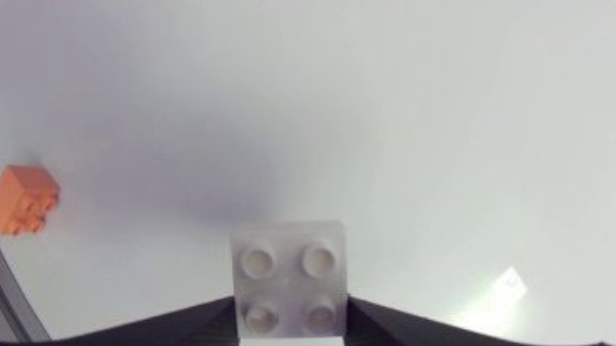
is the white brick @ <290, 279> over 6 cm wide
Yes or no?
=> No.
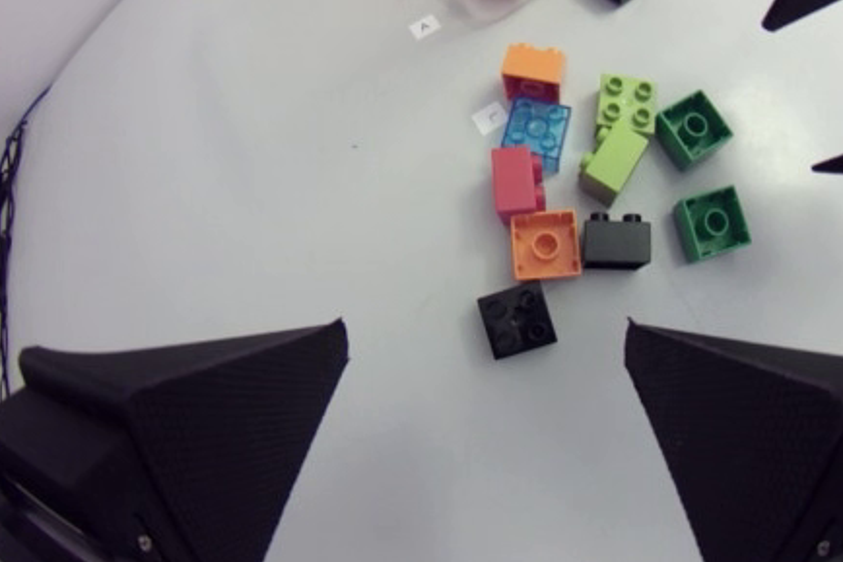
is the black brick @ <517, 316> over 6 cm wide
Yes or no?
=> No.
